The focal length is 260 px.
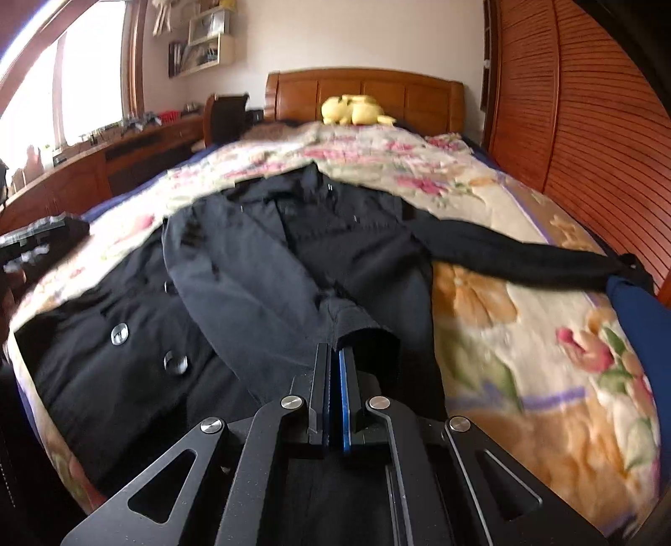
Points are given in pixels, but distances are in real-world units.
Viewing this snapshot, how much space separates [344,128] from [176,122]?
114.8 cm

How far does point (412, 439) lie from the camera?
0.059 metres

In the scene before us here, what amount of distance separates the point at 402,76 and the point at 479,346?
1.866m

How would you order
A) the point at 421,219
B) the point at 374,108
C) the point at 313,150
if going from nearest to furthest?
the point at 421,219
the point at 313,150
the point at 374,108

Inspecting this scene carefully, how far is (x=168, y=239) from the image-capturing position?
1.016 feet

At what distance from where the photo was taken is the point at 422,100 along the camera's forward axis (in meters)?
1.379

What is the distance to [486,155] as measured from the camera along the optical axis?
1.130 m

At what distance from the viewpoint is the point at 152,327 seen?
20.5 cm

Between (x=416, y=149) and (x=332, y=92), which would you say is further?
(x=332, y=92)

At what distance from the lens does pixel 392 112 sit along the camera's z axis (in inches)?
57.60

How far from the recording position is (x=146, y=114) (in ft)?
4.034

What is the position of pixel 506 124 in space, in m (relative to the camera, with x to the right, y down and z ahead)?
(0.845, -0.790, 0.893)

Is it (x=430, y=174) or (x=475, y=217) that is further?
(x=430, y=174)

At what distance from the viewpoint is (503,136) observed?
0.955m

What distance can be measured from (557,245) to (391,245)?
14.22 inches

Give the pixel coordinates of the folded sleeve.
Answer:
(352, 325)

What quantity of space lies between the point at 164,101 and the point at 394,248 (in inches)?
89.57

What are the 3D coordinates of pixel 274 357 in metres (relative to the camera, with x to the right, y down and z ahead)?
(-0.042, 0.050, 0.177)
